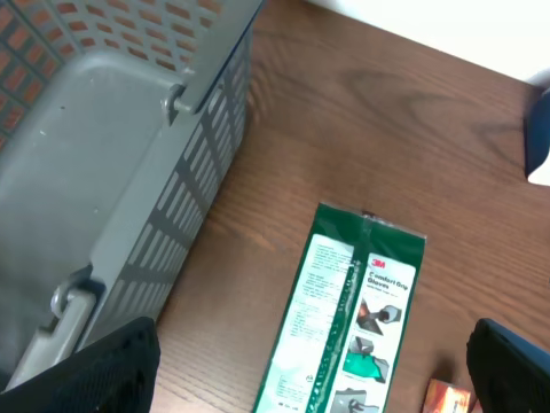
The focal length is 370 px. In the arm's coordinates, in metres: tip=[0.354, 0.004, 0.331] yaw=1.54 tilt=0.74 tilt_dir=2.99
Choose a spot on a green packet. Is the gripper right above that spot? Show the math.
Green packet: pixel (332, 363)
Going straight down, the gripper lands at: (274, 319)
Error right in the image ≈ 0.064 m
Error up in the image ≈ -0.045 m
Image right, in the arm's axes = (cos(yaw), sin(yaw)) = (cos(1.54), sin(1.54)) = (0.031, 1.000)
Image up, in the arm's axes = (-sin(yaw), cos(yaw)) = (-1.000, 0.031)
Move = error right · image right + error up · image up = 0.064 · (0.031, 1.000) + (-0.045) · (-1.000, 0.031) = (0.047, 0.063) m
New position = tip + move = (0.354, 0.004) + (0.047, 0.063) = (0.401, 0.067) m
Length of the move = √(0.047² + 0.063²) = 0.079 m
Lined up (within 0.02 m)? 0.079 ≥ 0.02, so no
